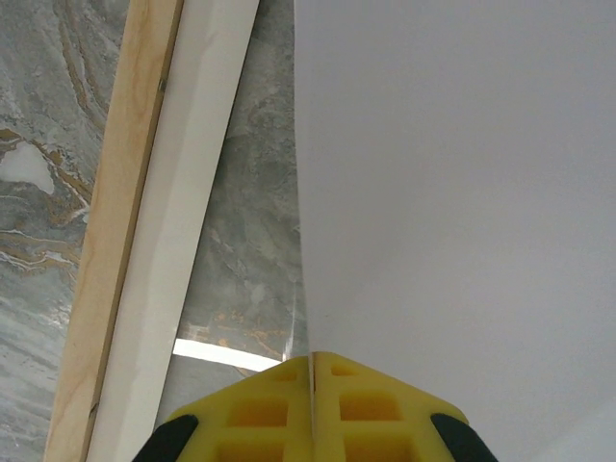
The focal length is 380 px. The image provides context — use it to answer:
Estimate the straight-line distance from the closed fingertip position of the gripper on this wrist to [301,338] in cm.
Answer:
7.6

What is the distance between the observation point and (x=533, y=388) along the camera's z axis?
0.179 meters

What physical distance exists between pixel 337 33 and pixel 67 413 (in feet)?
0.631

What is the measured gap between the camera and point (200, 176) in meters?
0.149

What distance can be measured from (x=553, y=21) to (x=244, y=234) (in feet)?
0.483

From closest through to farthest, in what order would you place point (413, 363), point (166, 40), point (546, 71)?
point (166, 40)
point (546, 71)
point (413, 363)

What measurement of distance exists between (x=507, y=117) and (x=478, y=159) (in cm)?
2.0

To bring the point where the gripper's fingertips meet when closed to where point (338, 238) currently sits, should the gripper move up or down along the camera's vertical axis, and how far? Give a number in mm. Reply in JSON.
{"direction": "up", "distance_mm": 33}

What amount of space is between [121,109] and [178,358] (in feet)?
0.348

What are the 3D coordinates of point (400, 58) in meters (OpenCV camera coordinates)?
(0.035, -0.067, 0.145)

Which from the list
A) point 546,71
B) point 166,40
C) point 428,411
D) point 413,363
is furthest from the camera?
point 413,363

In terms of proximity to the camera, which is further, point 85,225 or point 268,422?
point 85,225

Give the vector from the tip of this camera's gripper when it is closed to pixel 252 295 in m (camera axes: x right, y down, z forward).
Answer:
(-0.026, -0.007, 0.069)

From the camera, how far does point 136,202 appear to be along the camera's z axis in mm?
141

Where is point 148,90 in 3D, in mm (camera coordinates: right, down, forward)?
(-56, -49, 131)

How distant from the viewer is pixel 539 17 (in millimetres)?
143

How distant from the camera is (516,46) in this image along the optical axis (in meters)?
0.145

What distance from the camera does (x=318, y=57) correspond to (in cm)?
14.4

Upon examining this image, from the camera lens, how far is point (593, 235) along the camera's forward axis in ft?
0.538

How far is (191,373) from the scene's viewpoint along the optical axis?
0.554ft

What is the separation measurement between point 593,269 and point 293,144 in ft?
0.476

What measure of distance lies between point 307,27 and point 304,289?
105mm

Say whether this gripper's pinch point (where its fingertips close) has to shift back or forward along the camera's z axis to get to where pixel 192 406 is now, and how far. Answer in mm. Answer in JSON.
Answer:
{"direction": "back", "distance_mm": 26}

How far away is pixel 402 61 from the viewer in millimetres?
145

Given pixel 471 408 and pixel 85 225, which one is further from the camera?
pixel 471 408

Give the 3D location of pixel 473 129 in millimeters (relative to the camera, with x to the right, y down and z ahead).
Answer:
(66, -41, 152)

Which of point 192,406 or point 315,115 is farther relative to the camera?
point 315,115
